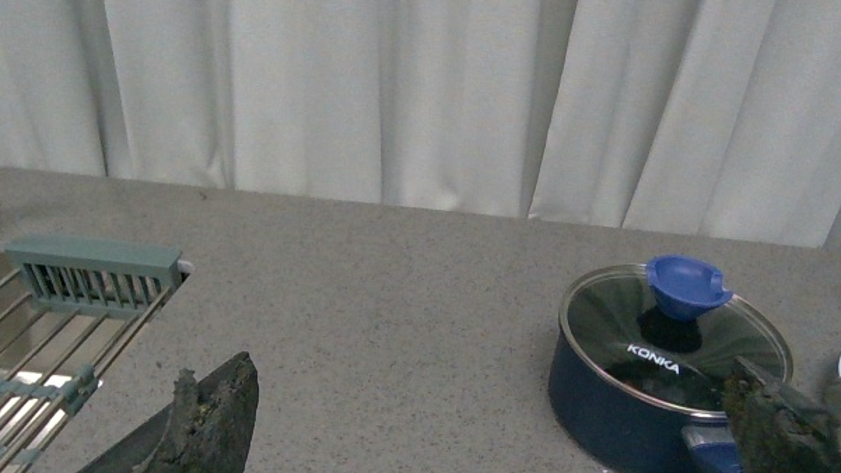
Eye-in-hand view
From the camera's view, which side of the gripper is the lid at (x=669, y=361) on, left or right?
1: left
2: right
2
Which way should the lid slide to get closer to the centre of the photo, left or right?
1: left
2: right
1
